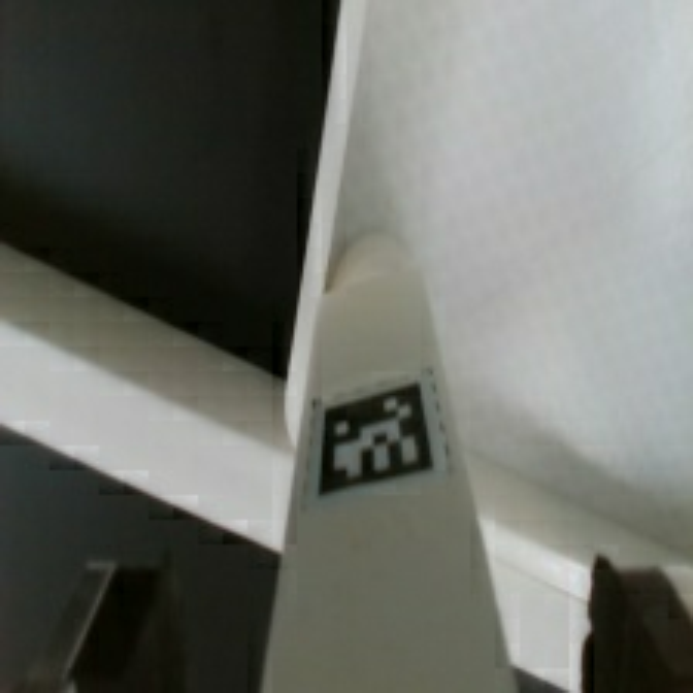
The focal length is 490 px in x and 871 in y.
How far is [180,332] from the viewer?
179mm

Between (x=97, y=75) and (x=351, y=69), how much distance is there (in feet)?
0.29

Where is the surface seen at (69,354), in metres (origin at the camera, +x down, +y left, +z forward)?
(0.002, 0.088, 0.153)

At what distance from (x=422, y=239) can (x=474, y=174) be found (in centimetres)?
2.1

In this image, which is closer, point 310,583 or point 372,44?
point 310,583

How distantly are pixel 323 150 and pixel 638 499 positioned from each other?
142mm

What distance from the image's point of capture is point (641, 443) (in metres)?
0.18

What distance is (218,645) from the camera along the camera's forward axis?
0.685ft

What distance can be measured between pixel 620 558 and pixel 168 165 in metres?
0.18

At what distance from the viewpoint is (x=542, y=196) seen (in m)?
0.16

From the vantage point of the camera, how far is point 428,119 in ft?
0.53

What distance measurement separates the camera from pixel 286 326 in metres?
0.18

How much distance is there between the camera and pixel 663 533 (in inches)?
7.41

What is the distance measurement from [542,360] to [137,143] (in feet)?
0.48

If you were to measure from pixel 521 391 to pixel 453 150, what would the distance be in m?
0.06

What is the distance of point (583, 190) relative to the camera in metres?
0.16

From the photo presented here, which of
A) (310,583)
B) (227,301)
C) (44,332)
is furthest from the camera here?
(227,301)

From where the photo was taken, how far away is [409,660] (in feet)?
0.21

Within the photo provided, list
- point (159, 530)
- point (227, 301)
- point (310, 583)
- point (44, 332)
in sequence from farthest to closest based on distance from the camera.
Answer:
1. point (159, 530)
2. point (227, 301)
3. point (44, 332)
4. point (310, 583)

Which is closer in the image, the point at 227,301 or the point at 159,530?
the point at 227,301

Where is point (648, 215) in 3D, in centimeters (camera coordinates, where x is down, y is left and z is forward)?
(-2.4, -9.9, 16.4)

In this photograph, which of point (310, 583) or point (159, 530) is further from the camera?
point (159, 530)

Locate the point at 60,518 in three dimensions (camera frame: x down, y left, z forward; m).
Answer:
(0.041, 0.118, 0.199)
